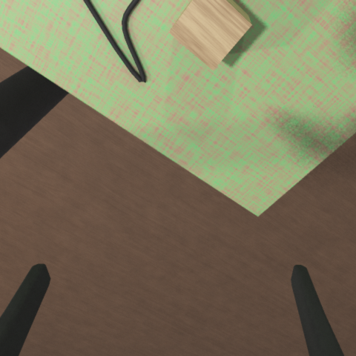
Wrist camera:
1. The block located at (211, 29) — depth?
Close to 1.0 feet.
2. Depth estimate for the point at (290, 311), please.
It's about 5.2 feet away.
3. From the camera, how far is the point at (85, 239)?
Depth: 4.8 feet.
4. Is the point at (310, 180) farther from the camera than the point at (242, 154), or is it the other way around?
The more distant is the point at (310, 180).
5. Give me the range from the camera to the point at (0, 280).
It's 5.5 feet away.
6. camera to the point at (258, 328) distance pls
The point at (258, 328) sits about 5.6 feet away.
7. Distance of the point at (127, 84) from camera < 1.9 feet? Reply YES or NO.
YES
